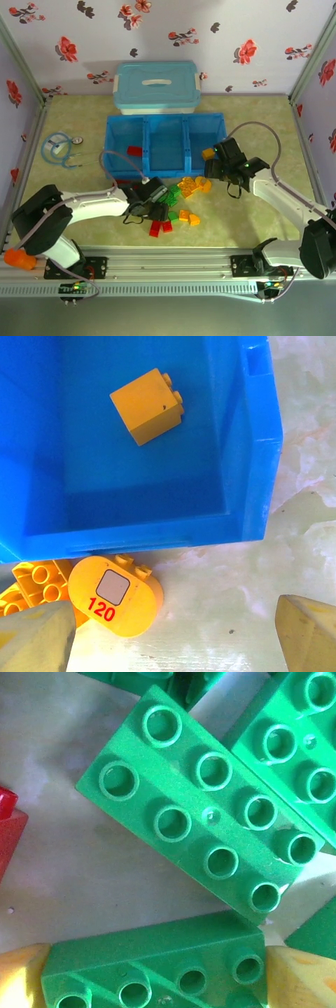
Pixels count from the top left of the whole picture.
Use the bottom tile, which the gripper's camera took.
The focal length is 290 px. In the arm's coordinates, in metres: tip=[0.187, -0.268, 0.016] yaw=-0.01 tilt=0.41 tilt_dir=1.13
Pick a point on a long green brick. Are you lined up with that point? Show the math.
Long green brick: at (203, 821)
Going straight down, the gripper lands at: (157, 941)
Error right in the picture ≈ 0.008 m
Error up in the picture ≈ 0.039 m
Picture right, in the arm's axes = (cos(yaw), sin(yaw)) = (cos(-0.01), sin(-0.01)) = (1.000, -0.010)
Picture up, in the arm's axes = (-sin(yaw), cos(yaw)) = (0.010, 1.000)
Move = error right · picture right + error up · picture up = 0.008 · (1.000, -0.010) + 0.039 · (0.010, 1.000) = (0.008, 0.039) m
Goal = tip + move = (0.187, -0.268) + (0.008, 0.039) = (0.195, -0.229) m
Distance to move = √(0.008² + 0.039²) = 0.040 m
Lined up (within 0.02 m)? 0.040 ≥ 0.02, so no
